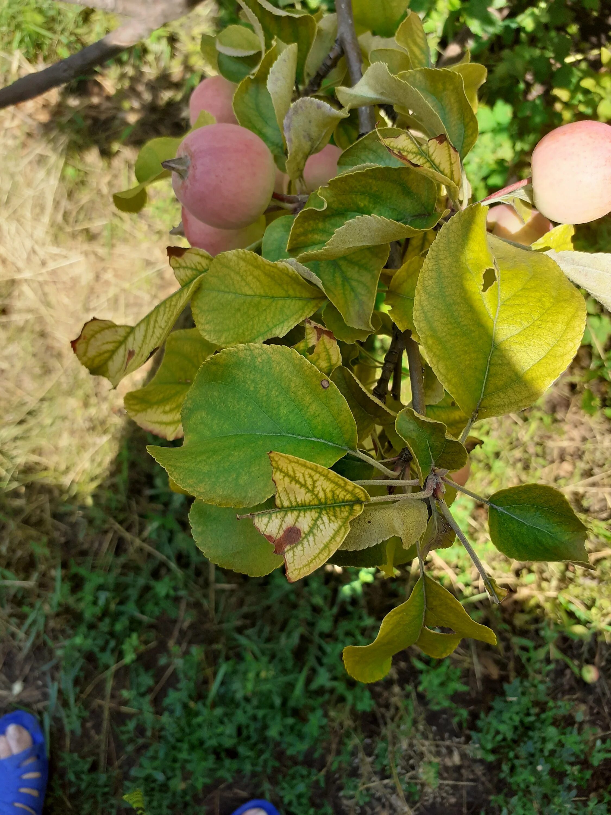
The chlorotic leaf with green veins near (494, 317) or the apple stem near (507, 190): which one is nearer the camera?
The chlorotic leaf with green veins is closer to the camera.

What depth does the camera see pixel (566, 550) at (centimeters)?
Close to 34.0 cm.

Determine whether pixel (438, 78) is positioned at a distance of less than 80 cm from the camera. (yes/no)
yes

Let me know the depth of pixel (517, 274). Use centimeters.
32.6 cm from the camera.

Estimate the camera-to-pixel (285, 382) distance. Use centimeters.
Somewhere near 34.5 cm.

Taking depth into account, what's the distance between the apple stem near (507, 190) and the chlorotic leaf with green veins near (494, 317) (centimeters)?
~10.7 cm

